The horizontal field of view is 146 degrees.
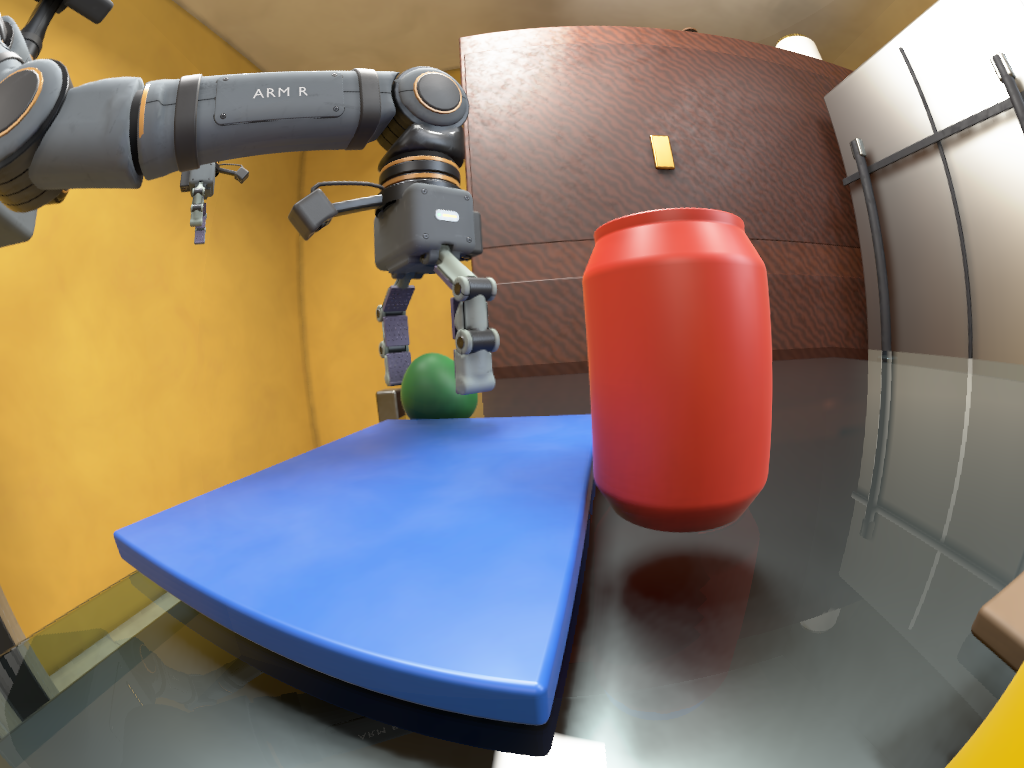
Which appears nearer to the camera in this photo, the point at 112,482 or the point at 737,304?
the point at 737,304

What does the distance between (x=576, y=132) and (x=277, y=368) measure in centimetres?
198.0

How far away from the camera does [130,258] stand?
3.313ft

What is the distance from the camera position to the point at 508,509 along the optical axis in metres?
0.12

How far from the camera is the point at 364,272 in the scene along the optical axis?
7.418 feet

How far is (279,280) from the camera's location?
208.3 centimetres

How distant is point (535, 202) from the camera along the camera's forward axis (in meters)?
1.34

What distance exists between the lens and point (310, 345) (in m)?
2.35

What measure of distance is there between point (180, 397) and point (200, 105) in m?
1.71

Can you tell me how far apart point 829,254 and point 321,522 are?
1.88 metres

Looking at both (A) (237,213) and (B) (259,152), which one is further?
(A) (237,213)

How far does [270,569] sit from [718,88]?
194.1cm

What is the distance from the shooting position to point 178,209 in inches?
48.69

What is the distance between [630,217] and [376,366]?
7.778ft

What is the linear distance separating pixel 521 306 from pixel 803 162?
1392mm

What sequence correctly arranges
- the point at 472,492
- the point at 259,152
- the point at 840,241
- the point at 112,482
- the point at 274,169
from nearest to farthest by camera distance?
the point at 472,492 < the point at 259,152 < the point at 112,482 < the point at 840,241 < the point at 274,169

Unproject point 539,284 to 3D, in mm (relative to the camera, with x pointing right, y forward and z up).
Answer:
(97, 1377, 349)

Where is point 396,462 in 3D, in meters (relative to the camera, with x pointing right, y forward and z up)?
(-0.055, 0.182, -0.037)

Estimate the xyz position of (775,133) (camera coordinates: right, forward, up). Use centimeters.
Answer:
(111.2, 120.0, 105.7)

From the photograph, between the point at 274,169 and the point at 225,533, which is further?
the point at 274,169

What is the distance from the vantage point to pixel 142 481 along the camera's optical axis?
1.05 m

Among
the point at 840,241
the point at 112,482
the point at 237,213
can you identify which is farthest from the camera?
the point at 237,213

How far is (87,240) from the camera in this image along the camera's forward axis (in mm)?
783
